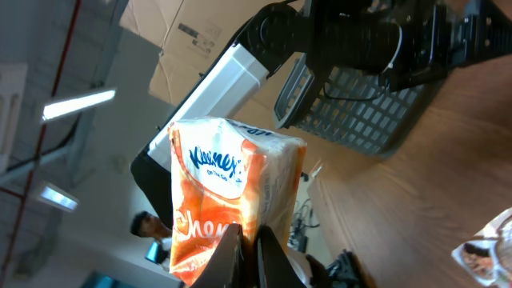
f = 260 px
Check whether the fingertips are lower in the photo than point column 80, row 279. No.
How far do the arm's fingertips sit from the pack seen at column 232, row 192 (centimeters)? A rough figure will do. It measures 2 centimeters.
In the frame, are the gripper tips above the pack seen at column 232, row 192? No.
